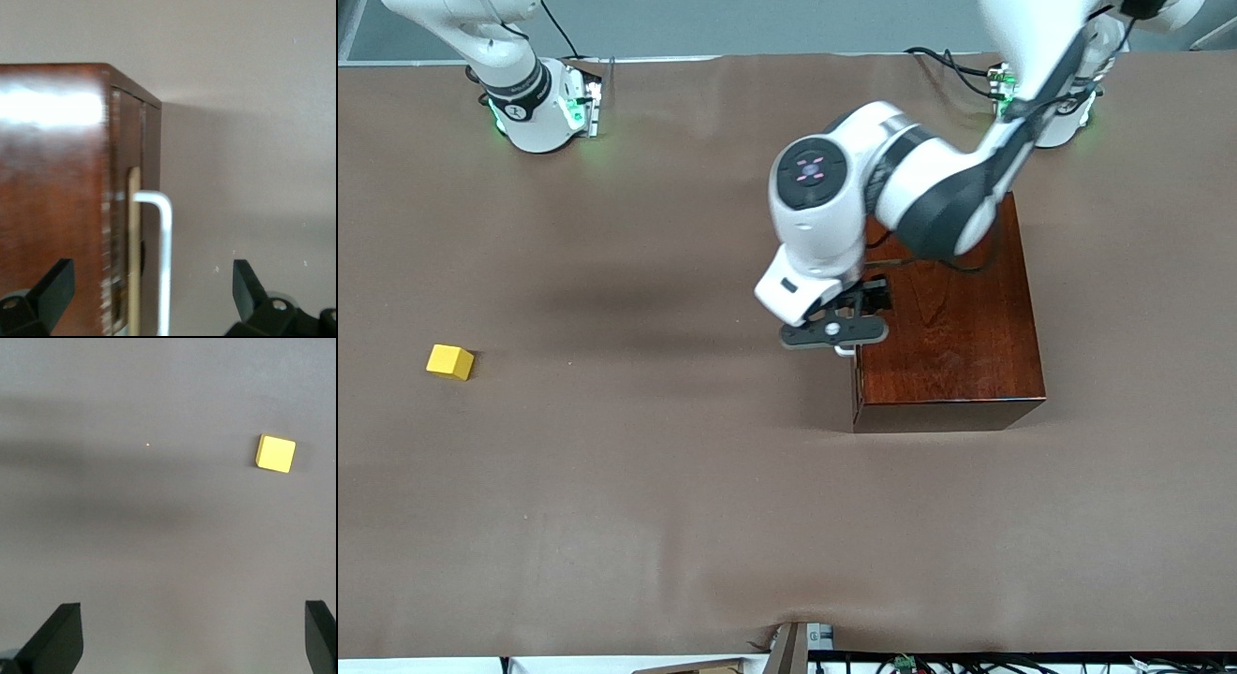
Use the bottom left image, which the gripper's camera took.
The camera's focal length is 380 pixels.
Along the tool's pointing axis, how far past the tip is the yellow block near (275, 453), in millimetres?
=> roughly 432 mm
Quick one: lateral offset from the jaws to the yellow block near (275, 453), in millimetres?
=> right: 102 mm
